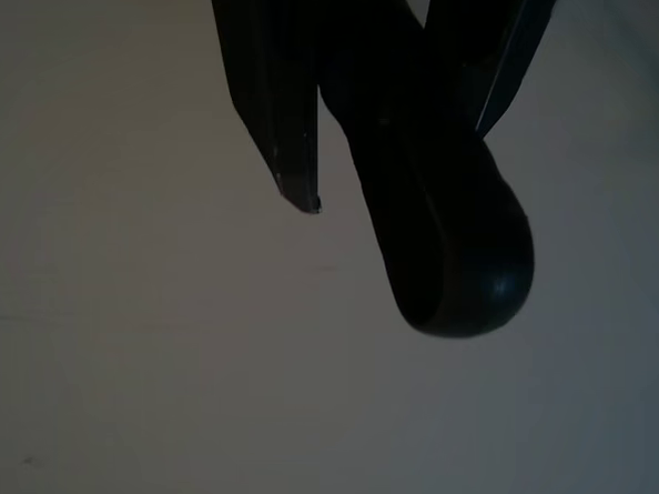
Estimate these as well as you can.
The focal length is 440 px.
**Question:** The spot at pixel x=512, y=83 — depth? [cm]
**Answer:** 7.1 cm

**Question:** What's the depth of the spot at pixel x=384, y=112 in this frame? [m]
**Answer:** 0.061 m

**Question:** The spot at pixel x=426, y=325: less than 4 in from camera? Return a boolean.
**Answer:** true

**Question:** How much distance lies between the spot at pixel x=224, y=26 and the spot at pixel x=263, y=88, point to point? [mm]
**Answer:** 10 mm

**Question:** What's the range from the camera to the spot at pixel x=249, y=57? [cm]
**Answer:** 6.4 cm

